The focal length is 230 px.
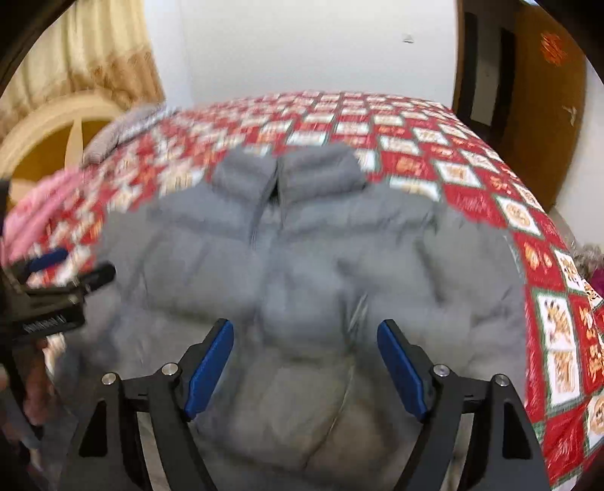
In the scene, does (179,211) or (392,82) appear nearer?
(179,211)

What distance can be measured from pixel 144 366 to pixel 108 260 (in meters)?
0.143

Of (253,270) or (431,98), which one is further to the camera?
(431,98)

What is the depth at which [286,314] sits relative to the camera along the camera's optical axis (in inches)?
6.21

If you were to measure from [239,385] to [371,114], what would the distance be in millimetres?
707

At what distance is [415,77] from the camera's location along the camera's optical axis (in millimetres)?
1290

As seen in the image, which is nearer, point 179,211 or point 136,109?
point 179,211

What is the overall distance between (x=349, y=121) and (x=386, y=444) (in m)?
0.629

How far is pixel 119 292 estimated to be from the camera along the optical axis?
177mm

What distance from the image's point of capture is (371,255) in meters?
0.174

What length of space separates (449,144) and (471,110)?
3440 millimetres

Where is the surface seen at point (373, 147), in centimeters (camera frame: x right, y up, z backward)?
(13.2, 21.5, -39.1)

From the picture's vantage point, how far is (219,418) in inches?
4.21

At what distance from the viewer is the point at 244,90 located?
64.29 inches

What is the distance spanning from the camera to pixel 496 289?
13.0 centimetres

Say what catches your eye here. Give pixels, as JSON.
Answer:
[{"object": "brown door", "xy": [544, 98]}]

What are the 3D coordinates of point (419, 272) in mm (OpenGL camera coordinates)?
(85, -9, -158)

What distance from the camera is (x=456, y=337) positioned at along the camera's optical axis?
123 millimetres
